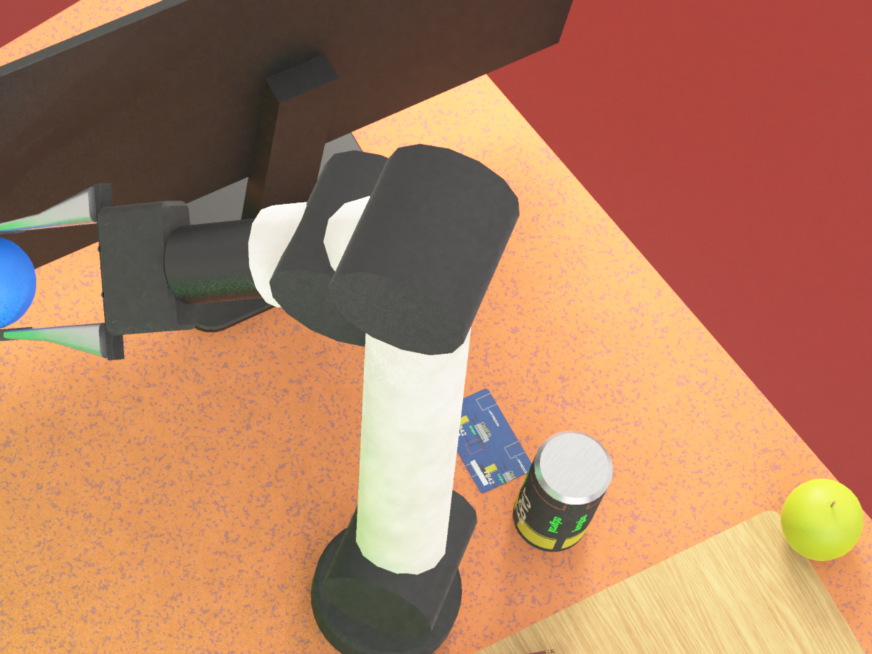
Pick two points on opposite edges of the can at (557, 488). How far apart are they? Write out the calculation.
True span ~ 6.4 cm
Endpoints: (527, 475), (597, 507)
Span in pixels = sqrt((597 - 527)**2 + (507 - 475)**2) = 77 px
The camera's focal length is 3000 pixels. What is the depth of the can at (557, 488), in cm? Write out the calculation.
Depth = focal length * true span / span in pixels = 3000 * 6.4 / 77 = 249.4 cm
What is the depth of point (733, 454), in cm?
264.9
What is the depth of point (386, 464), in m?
2.212
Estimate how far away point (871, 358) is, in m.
3.602
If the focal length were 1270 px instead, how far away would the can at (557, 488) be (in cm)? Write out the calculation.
Depth = focal length * true span / span in pixels = 1270 * 6.4 / 77 = 105.6 cm
